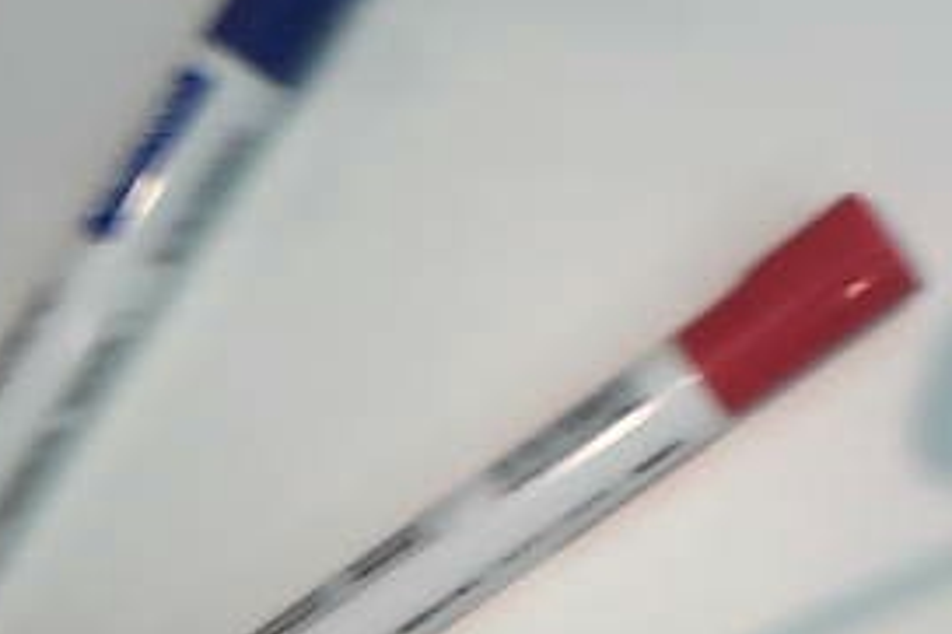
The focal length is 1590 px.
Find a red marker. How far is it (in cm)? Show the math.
Position in the image: (491, 520)
Edge pixels: (454, 491), (516, 576)
Span in the image = sqrt((516 - 454)^2 + (576 - 491)^2) = 105 px
Real span ≈ 1.6 cm
Distance from the camera = focal length * real span / span in the image = 1590 * 1.6 / 105 = 24.2 cm
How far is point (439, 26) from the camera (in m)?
0.243
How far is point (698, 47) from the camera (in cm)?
23.4
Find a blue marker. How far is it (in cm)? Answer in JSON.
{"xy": [110, 264], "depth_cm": 24.4}
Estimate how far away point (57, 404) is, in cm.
24.9
